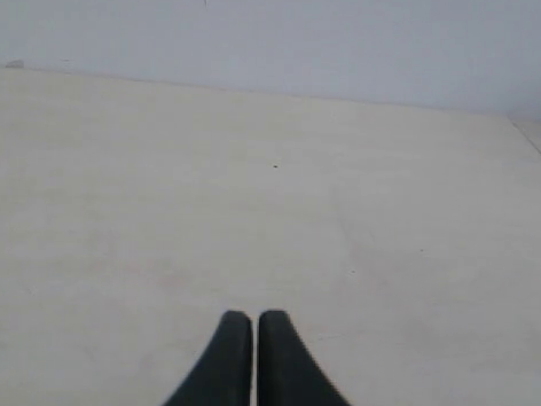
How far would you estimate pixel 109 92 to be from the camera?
631mm

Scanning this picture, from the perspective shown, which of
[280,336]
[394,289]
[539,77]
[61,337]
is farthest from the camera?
[539,77]

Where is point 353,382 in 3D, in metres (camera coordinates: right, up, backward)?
(0.049, -0.106, -0.337)

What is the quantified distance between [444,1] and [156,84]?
0.34m

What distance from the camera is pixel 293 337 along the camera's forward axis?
100 mm

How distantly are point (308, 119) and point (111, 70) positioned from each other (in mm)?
236

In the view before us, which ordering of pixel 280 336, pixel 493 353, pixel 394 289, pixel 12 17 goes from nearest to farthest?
pixel 280 336 → pixel 493 353 → pixel 394 289 → pixel 12 17

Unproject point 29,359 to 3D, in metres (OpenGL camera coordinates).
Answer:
(-0.136, -0.088, -0.319)

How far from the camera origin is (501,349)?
14.88 inches

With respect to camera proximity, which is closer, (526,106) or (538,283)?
(538,283)

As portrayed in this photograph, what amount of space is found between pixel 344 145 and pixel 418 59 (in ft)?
0.51

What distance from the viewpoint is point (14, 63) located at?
0.65 metres

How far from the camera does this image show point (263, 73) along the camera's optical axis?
0.66 metres

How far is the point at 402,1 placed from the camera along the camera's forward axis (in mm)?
617

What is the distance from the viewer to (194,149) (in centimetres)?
54.8

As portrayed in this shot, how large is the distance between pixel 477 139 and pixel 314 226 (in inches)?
11.56

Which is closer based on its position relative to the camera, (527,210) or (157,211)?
(157,211)

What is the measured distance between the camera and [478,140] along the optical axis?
0.65 meters

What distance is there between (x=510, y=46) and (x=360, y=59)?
172 mm

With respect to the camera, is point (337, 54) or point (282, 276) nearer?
point (282, 276)

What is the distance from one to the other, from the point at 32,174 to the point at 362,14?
0.38 meters

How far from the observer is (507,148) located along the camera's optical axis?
64.7cm

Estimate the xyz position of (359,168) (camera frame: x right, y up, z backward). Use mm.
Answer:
(88, 35, -560)
